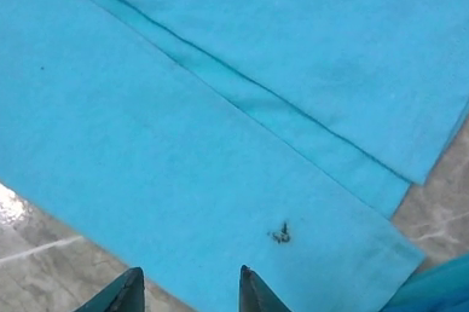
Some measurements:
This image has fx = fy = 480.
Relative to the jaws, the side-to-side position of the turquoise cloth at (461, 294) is thirteen centimetres to the right.
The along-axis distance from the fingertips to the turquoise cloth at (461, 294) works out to five centimetres.
